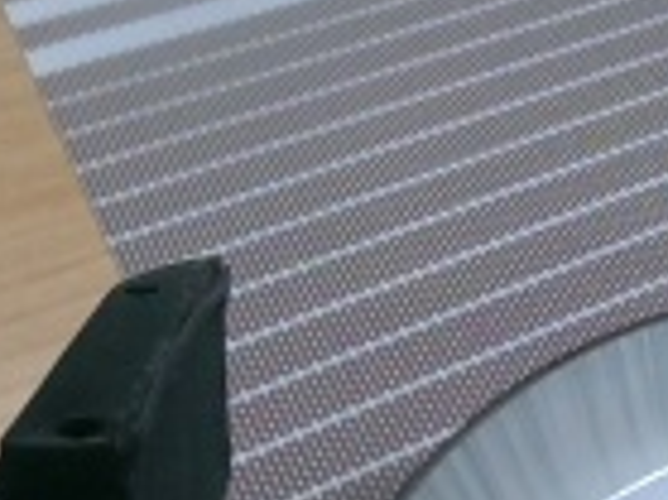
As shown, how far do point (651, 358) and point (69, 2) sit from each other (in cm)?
20.0

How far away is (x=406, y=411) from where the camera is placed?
0.204 meters

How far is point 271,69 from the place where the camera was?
0.897ft

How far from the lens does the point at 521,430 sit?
0.495ft

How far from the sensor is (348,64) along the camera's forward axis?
27.4 cm

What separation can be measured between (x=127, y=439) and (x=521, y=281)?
6.40 inches

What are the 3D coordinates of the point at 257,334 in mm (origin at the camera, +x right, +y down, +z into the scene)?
(-16, 18, 217)

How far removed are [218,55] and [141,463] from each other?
21.5 cm

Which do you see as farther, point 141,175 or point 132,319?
point 141,175

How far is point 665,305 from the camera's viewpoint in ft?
0.721

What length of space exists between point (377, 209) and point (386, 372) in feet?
0.147

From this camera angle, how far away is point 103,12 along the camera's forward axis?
11.45 inches

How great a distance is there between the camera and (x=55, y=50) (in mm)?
280

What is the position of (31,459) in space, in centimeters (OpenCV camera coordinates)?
(-2.1, 1.4, 7.2)

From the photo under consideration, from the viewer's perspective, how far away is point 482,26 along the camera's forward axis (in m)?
0.283

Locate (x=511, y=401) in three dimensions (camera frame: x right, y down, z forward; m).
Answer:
(0.026, 0.022, 0.149)

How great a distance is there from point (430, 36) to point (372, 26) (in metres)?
0.016

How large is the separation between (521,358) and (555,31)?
0.109m

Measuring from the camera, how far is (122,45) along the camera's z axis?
0.280 meters
